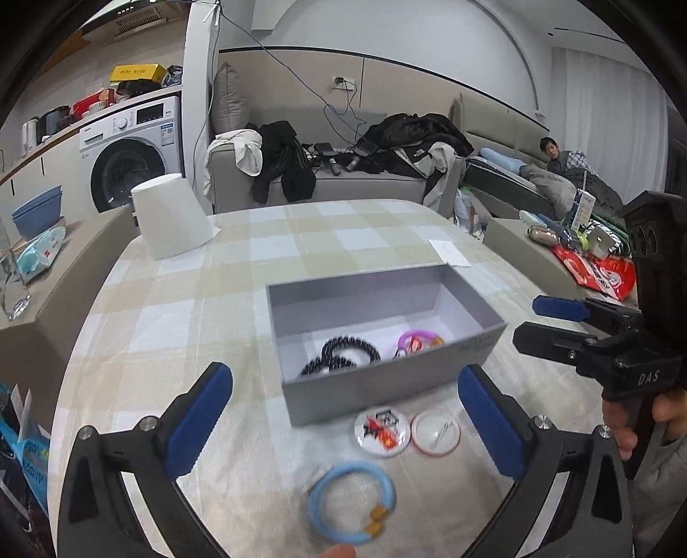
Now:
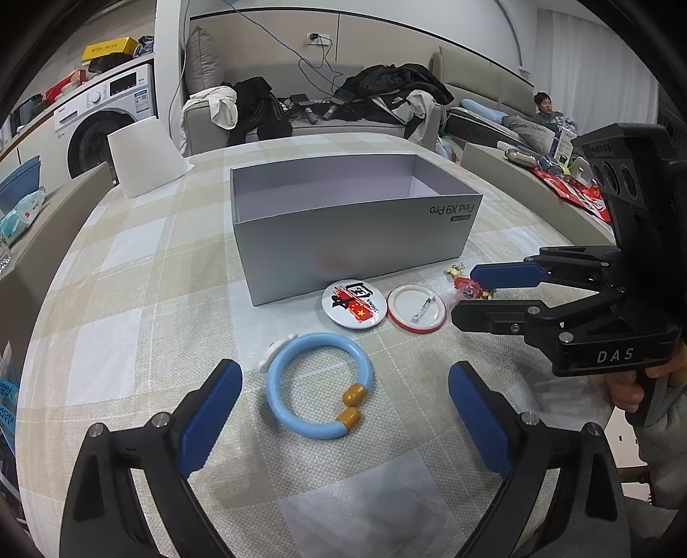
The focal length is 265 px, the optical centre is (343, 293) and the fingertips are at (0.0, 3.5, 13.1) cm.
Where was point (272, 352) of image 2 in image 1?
[314, 482]
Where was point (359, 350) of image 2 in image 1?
[384, 475]
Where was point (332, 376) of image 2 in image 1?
[361, 495]
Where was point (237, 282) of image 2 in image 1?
[274, 398]
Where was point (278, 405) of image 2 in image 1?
[319, 523]
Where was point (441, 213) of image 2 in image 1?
[468, 348]
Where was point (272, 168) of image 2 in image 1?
[308, 284]
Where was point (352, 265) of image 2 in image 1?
[382, 393]
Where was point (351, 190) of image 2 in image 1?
[379, 304]
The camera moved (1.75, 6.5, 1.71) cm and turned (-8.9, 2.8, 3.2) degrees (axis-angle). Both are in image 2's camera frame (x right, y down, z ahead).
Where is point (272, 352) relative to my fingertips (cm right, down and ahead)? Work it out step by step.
Match in image 1: (314, 482)
Lens distortion: too large to triangulate
Estimated depth ≈ 13.8 cm
Right of the camera ≈ -3.9 cm
Down from the camera ≈ 3.2 cm
Offset = (right, down, depth) - fingertips = (-3.9, 3.2, 13.8) - (0.0, 3.5, 13.1) = (-3.9, -0.3, 0.7) cm
If I closed now, would that point be between the fingertips? maybe
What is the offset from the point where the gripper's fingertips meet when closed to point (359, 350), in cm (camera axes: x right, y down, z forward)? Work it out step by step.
Match in image 1: (384, 475)
Lens distortion: too large to triangulate
Estimated depth ≈ 14.4 cm
Right of the camera = (x - centre x) × depth / focal length = (359 - 343) × 14.4 / 265 = 0.9 cm
Down from the camera = (y - centre y) × depth / focal length = (350 - 293) × 14.4 / 265 = 3.1 cm
Offset = (right, down, depth) - fingertips = (0.9, 3.1, 14.4) - (0.0, 3.5, 13.1) = (0.9, -0.4, 1.3) cm
If I closed now, would that point be between the fingertips? maybe
